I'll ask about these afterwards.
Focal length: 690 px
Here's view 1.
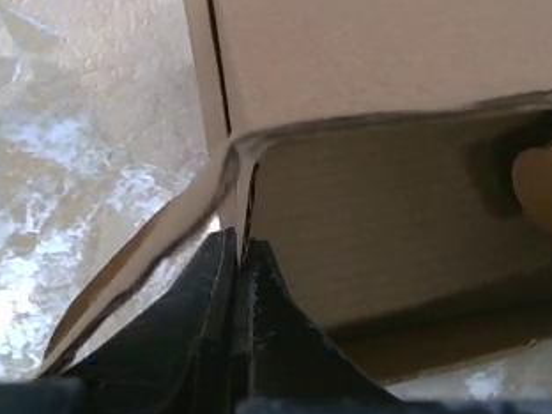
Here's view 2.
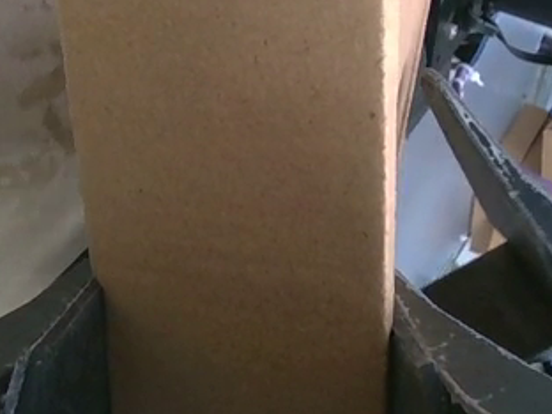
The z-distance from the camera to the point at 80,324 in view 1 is 196 millimeters.
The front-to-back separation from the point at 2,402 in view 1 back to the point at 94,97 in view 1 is 173 millimeters.
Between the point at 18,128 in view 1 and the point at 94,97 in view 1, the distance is 24 millimeters.
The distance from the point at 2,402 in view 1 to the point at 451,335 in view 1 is 179 millimeters.
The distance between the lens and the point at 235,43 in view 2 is 95 millimeters.
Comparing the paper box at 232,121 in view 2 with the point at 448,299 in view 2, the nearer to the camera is the paper box at 232,121 in view 2.
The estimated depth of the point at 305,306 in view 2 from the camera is 103 millimeters.
